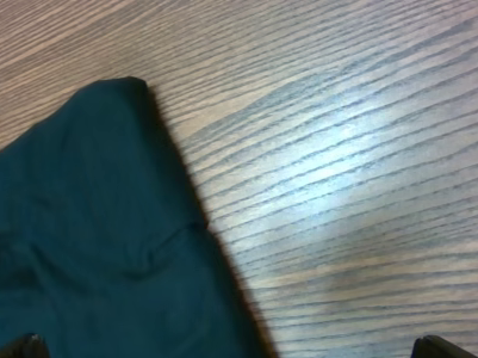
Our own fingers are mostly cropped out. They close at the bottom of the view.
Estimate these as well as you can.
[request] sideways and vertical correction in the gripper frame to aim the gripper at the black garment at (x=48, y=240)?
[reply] Left: 14.0 centimetres, then down: 7.1 centimetres.
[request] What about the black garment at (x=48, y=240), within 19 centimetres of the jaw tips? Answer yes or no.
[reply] No.
